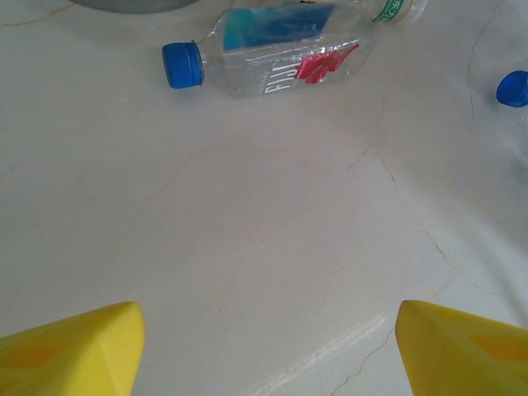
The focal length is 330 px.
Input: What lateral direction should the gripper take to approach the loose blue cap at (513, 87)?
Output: Right
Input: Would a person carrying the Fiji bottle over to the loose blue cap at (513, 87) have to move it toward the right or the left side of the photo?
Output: Right
